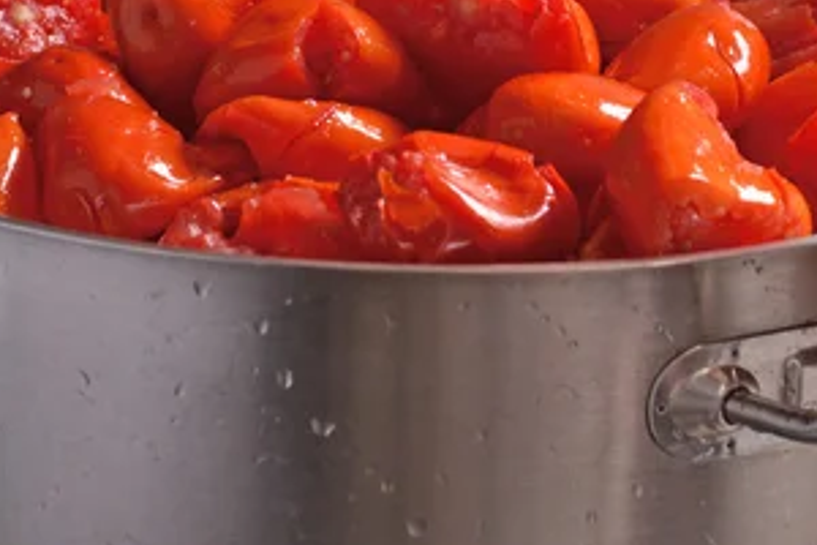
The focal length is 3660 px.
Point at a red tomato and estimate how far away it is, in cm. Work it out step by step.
Location: (461, 203)
Edge pixels: (341, 192), (578, 219)
Apparent size = √((578 - 341)² + (219 - 192)²) = 239 px
Physical size ≈ 5.9 cm
Distance = focal length × physical size / apparent size = 3660 × 5.9 / 239 = 90.4 cm
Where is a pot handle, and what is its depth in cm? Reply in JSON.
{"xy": [739, 404], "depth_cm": 86.3}
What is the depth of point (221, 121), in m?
0.968
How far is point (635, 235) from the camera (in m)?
0.910
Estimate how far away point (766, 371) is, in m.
0.874
